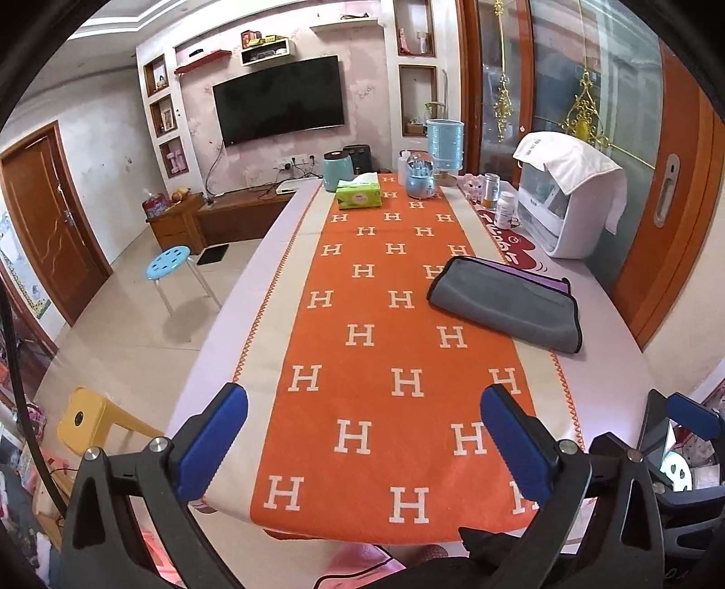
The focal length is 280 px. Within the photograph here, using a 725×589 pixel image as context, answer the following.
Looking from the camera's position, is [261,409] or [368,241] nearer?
[261,409]

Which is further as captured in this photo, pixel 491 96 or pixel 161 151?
pixel 161 151

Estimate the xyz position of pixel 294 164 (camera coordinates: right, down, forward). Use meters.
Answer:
(-0.587, -1.265, 2.191)

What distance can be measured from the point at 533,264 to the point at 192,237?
257.0 cm

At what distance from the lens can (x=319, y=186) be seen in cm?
101.0

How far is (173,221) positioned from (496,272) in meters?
2.577

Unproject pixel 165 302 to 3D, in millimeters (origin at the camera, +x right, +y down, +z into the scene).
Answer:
(-1197, -28, 1409)

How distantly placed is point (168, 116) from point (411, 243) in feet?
9.016

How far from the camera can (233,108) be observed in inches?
68.60

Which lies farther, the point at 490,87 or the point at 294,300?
the point at 490,87

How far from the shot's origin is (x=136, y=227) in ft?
8.729

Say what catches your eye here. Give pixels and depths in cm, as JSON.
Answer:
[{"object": "orange runner", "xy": [385, 345], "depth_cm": 43.5}]

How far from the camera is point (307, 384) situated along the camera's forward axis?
39.1 centimetres

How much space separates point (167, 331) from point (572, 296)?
2.093 m

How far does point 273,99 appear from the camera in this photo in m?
1.729

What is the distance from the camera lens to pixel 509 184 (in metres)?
0.963

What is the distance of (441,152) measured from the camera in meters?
0.845

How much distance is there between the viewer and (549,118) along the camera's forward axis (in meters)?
0.618
